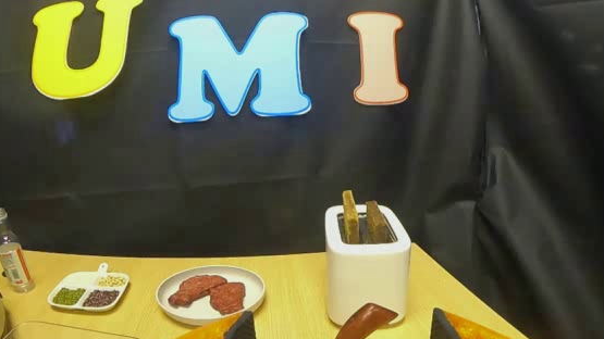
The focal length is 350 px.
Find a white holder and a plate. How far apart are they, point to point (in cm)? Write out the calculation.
White holder: pixel (368, 266), depth ≈ 47.1 cm
Plate: pixel (198, 313), depth ≈ 51.5 cm
Difference across the image ≈ 30.7 cm
Depth difference = 51.5 - 47.1 = 4.4 cm
Total distance = sqrt(difference across the image^2 + depth difference^2) = sqrt(30.7^2 + 4.4^2) = 31.0 cm
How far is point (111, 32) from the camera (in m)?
0.668
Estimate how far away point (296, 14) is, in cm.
84.1
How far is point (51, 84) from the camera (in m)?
0.622
